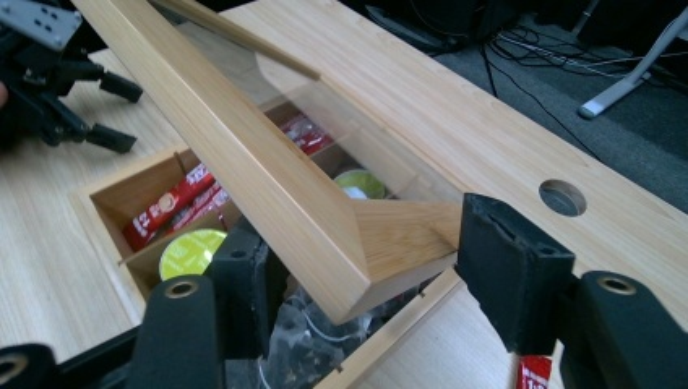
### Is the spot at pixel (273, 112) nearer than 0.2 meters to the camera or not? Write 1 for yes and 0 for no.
0

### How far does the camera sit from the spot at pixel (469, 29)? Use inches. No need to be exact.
I'd estimate 63 inches.

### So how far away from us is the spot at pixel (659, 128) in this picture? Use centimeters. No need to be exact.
146 centimeters.

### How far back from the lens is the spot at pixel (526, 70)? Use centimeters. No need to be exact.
I'd estimate 166 centimeters.

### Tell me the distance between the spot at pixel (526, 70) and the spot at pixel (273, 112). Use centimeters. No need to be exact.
Somewhere around 171 centimeters.

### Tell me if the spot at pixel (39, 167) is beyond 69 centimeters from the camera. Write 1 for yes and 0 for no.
0

